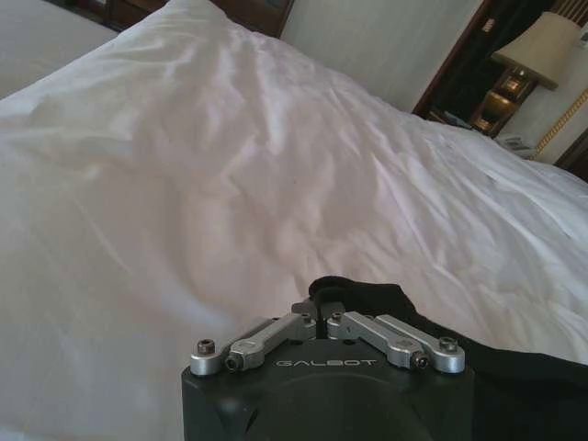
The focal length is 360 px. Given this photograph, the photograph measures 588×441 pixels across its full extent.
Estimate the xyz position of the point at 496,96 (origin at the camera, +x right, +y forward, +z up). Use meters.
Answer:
(1.260, 2.247, 0.802)

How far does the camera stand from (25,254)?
0.555 ft

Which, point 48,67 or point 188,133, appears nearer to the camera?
point 188,133

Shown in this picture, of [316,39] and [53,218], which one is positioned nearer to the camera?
[53,218]

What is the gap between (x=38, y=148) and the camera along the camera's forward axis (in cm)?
23.3

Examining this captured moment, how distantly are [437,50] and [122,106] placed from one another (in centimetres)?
357.5

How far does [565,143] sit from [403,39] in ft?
5.640

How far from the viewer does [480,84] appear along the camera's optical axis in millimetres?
3248

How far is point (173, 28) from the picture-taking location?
2.262 feet

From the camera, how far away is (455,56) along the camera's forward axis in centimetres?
319.2

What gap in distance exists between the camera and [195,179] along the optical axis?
13.11 inches

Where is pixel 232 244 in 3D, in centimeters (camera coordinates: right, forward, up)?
(-4.9, 28.8, -1.6)

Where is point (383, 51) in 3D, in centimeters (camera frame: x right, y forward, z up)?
(78.7, 320.3, 154.0)

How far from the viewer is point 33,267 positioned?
0.550ft

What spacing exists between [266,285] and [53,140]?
0.595ft

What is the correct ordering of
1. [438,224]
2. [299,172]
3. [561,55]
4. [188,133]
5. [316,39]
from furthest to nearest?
[316,39] > [561,55] > [438,224] > [299,172] > [188,133]

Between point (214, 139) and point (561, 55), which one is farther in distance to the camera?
point (561, 55)

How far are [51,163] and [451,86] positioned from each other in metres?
3.722

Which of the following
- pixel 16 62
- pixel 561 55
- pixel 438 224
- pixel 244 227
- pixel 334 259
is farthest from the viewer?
pixel 561 55

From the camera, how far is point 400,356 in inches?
5.18

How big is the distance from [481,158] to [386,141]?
60.0 centimetres

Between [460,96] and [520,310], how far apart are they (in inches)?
134.71

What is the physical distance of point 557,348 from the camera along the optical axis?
1.357ft
